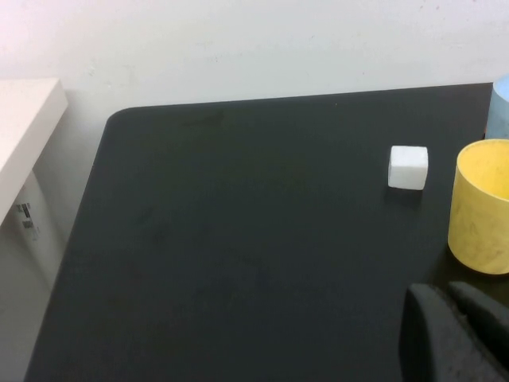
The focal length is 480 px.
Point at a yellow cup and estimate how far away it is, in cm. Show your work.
Pixel: (482, 207)
Edge pixels: (478, 141), (478, 271)
Size in the image = 271 - 141 = 130 px
True size ≈ 10.5 cm
Depth = focal length × true size / size in the image = 480 × 10.5 / 130 = 38.8 cm
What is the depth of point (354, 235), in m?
0.437
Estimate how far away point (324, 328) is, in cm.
36.2
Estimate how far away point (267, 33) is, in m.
0.593
